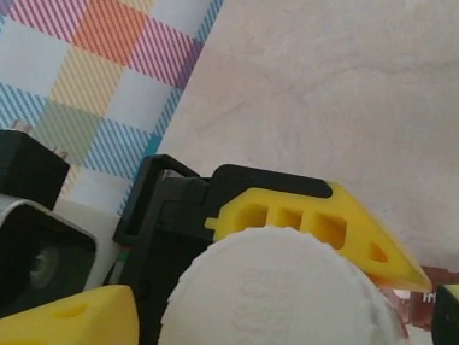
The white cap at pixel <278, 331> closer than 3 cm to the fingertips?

Yes.

